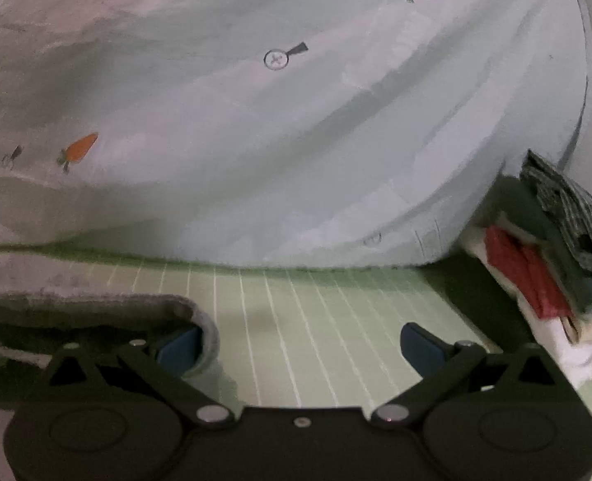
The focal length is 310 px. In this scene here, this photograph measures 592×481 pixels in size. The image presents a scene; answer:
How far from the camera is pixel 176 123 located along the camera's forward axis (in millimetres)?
324

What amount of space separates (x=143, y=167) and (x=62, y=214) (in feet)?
0.50

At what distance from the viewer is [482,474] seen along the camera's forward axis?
3.2cm

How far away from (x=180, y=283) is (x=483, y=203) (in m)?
0.50

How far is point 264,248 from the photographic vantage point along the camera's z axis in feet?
1.49

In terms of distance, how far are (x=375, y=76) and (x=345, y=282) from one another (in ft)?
1.05

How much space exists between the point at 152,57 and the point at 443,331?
1.791ft

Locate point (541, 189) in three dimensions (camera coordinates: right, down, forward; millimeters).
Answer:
(366, -81, 345)

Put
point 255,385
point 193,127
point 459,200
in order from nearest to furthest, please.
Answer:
point 255,385 → point 193,127 → point 459,200

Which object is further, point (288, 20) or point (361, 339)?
point (361, 339)

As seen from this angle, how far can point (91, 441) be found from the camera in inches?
1.52

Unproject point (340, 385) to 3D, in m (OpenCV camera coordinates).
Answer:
(0.047, 0.155, 0.299)

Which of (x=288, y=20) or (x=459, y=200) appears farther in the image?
(x=459, y=200)

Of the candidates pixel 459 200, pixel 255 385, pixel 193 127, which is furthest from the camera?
pixel 459 200

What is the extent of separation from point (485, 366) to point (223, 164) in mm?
353

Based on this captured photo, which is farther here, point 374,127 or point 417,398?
point 374,127

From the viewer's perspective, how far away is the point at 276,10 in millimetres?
274

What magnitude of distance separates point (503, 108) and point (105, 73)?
529 millimetres

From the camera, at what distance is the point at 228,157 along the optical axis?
0.36m

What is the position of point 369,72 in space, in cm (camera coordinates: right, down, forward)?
(8.7, -20.4, 32.2)

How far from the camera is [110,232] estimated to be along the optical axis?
380mm

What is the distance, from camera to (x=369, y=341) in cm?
37.4

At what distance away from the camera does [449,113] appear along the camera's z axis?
0.35m
